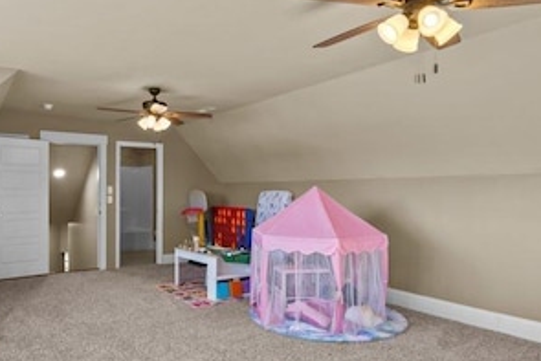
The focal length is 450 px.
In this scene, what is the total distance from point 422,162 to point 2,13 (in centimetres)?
415

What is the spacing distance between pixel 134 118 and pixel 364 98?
3604mm

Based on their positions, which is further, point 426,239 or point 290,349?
point 426,239

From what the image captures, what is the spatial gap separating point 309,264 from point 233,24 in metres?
2.35

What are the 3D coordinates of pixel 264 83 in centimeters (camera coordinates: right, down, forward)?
(-10, -103, 490)

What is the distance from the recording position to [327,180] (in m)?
6.31

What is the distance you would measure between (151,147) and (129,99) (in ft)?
6.96

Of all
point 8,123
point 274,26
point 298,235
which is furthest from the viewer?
point 8,123

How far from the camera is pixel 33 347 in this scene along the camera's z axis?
3368 millimetres

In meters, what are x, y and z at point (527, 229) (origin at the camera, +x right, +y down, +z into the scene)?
(2.23, 0.45, 4.34)

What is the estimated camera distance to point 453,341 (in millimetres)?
4053

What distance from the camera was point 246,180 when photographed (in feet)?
25.0

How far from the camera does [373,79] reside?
456 centimetres

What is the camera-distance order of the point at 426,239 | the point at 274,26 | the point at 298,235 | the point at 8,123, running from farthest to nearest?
the point at 8,123
the point at 426,239
the point at 298,235
the point at 274,26

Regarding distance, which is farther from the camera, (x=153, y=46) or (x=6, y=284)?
(x=6, y=284)

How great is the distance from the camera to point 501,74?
3828mm

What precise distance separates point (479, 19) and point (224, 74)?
221 cm

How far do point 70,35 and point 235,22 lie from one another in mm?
1269

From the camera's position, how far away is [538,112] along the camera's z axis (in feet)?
12.8

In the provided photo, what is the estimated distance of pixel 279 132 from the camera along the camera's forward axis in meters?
6.16

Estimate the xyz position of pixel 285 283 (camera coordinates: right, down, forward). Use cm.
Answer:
(10, 99, 431)

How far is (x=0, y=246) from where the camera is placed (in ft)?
18.8

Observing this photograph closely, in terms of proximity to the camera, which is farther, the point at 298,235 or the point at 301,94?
the point at 301,94
